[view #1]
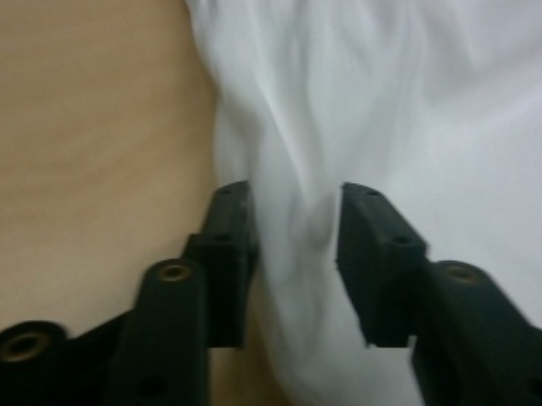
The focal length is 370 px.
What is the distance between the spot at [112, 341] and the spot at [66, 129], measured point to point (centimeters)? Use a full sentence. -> The distance of the spot at [112, 341] from the spot at [66, 129] is about 14cm.
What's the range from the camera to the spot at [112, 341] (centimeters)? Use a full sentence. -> The z-distance from the camera to the spot at [112, 341] is 7cm.
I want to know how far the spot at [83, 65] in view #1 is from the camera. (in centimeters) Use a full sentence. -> The spot at [83, 65] in view #1 sits 19cm from the camera.
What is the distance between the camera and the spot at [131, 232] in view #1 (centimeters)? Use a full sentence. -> The distance from the camera to the spot at [131, 232] in view #1 is 14cm.
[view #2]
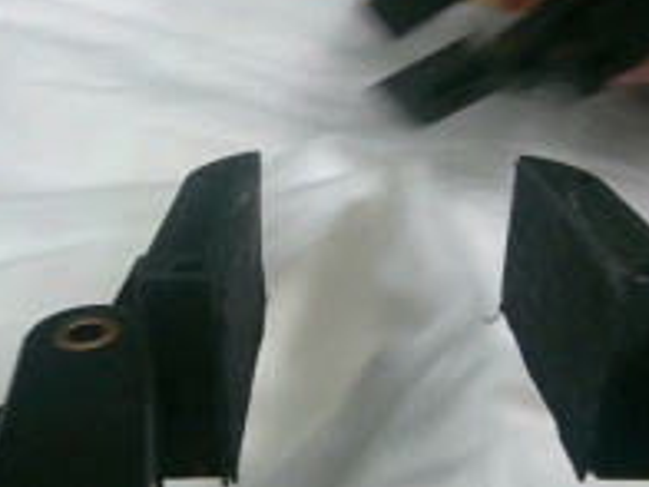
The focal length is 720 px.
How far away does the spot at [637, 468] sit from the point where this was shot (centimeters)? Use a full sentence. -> From the viewpoint of this photo, the spot at [637, 468] is 8cm away.
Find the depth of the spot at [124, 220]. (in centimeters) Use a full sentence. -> From the lens, the spot at [124, 220] is about 25cm away.
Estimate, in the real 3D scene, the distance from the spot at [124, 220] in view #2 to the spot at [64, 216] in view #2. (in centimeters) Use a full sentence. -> distance from the spot at [124, 220] in view #2 to the spot at [64, 216] in view #2 is roughly 2cm
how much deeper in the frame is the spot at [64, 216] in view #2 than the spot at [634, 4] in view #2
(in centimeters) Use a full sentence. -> Along the optical axis, the spot at [64, 216] in view #2 is offset behind the spot at [634, 4] in view #2 by 3cm.
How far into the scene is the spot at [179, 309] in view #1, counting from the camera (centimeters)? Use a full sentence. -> The estimated depth of the spot at [179, 309] in view #1 from the camera is 6cm.
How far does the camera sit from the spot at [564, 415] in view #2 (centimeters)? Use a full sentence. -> The estimated depth of the spot at [564, 415] in view #2 from the camera is 9cm.
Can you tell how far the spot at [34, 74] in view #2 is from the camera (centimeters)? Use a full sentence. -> From where the picture was taken, the spot at [34, 74] in view #2 is about 28cm away.
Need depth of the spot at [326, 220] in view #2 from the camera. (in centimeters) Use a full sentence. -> The spot at [326, 220] in view #2 appears at a camera distance of 25cm.
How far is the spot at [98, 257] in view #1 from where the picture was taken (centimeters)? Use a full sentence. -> Looking through the camera, the spot at [98, 257] in view #1 is about 14cm away.
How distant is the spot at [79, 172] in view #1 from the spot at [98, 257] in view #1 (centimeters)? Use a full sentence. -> The spot at [98, 257] in view #1 and the spot at [79, 172] in view #1 are 4cm apart.
